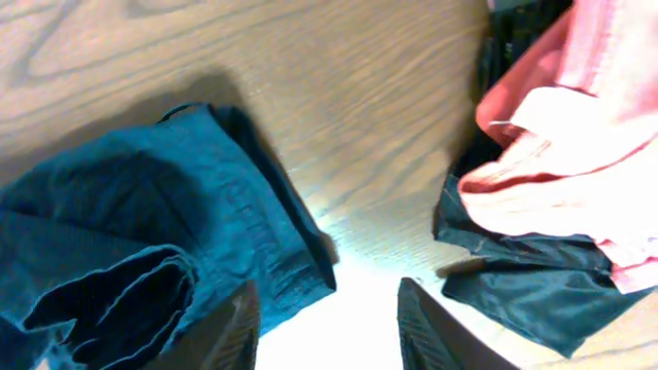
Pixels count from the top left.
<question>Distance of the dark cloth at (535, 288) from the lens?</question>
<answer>Looks like 32.0 centimetres.</answer>
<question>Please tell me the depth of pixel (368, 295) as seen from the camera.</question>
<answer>It's about 34.2 centimetres away.</answer>
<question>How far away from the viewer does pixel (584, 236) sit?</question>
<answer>The camera is 29.9 centimetres from pixel (584, 236).</answer>
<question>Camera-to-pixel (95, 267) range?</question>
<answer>Depth: 23.0 centimetres.</answer>
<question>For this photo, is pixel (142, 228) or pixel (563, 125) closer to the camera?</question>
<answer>Should be pixel (563, 125).</answer>
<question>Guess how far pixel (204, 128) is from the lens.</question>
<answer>Looks like 27.2 centimetres.</answer>
